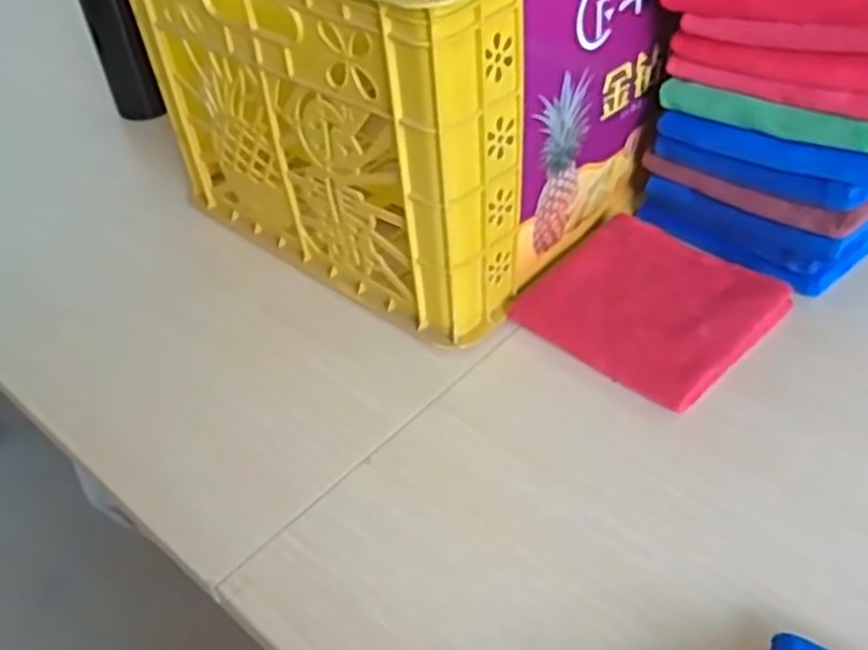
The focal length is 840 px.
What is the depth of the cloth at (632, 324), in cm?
66.5
